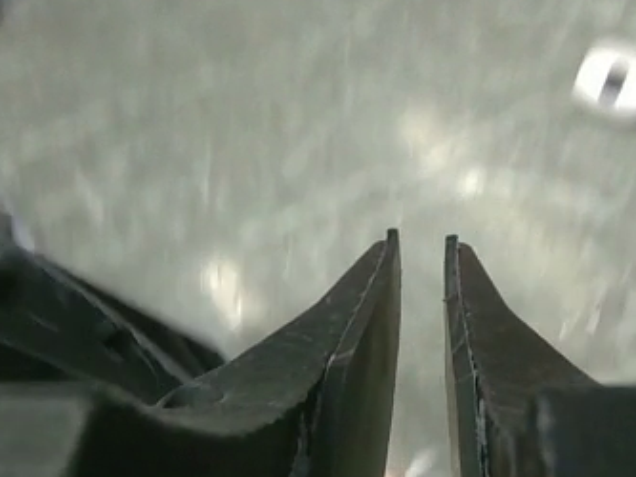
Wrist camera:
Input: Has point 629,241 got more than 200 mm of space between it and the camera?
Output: yes
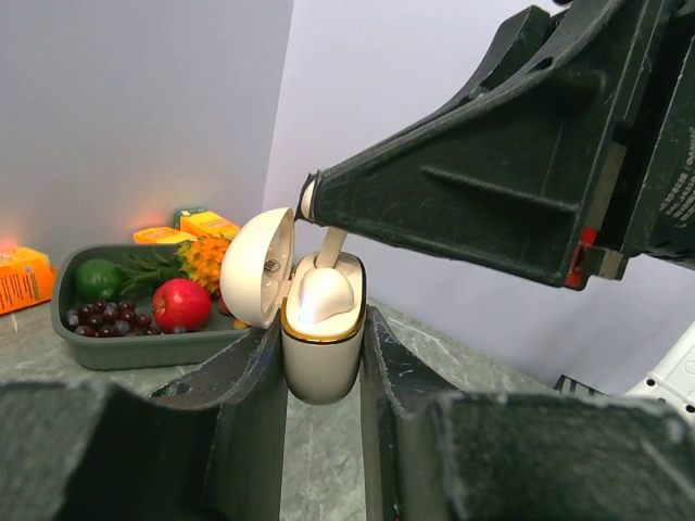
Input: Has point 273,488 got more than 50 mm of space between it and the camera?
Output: yes
